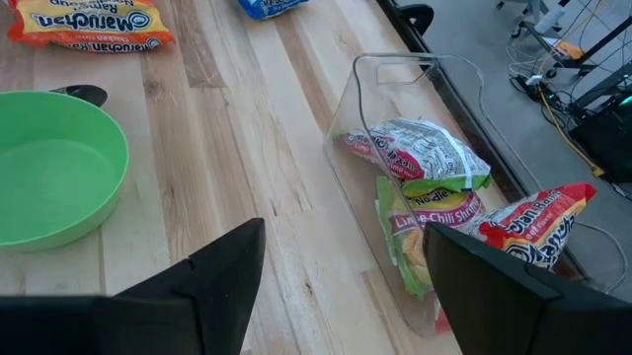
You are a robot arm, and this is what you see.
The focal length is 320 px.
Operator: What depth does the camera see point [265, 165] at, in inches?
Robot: About 12.7 inches
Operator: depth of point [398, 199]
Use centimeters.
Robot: About 28.5 centimeters
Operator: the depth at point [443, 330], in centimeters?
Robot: About 28.1 centimeters
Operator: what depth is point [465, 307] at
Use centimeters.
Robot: About 8.2 centimeters
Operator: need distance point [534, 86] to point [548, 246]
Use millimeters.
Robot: About 2898 millimeters
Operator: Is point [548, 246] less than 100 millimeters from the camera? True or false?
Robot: False
